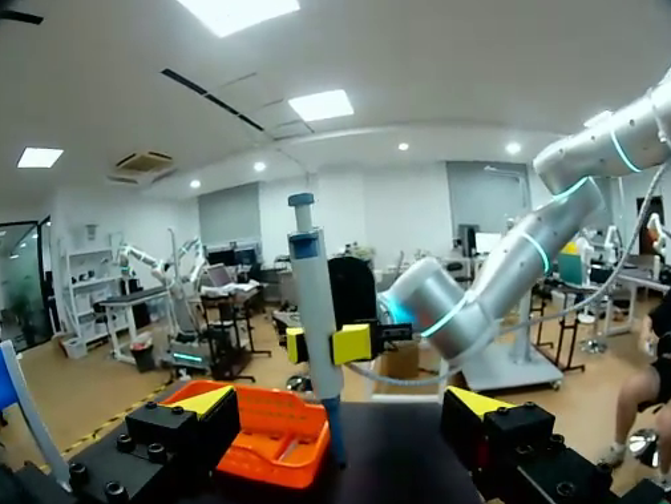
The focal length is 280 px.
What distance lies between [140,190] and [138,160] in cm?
137.5

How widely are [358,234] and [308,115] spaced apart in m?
2.513

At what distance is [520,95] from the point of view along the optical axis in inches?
87.21

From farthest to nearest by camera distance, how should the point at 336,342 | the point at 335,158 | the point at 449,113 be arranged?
the point at 335,158
the point at 449,113
the point at 336,342

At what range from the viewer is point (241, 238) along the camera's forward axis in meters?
5.713

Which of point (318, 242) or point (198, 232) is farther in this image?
point (198, 232)

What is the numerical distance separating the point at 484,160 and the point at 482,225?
1244 millimetres

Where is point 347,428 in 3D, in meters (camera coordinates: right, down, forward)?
(0.021, 0.317, 0.437)

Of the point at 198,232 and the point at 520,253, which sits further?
the point at 198,232

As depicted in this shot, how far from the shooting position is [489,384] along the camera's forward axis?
5.100 feet

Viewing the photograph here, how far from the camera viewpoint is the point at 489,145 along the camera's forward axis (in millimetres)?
3756

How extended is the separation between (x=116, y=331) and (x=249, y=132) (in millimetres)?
3760

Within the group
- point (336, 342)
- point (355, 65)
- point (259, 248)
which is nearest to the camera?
point (336, 342)

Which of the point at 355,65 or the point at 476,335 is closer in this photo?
the point at 476,335

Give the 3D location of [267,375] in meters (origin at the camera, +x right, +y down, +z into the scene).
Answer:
(-0.599, 1.067, 2.247)

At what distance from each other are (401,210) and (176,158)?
387.5 cm

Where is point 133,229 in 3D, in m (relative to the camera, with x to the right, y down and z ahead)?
(-3.734, -0.546, 4.270)

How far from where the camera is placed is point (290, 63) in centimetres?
195.7

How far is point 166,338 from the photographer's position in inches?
119.78

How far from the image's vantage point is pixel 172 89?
75.06 inches

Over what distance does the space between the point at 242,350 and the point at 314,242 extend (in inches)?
116.08

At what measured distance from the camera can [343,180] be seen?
197.04 inches

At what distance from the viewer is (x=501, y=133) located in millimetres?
3179
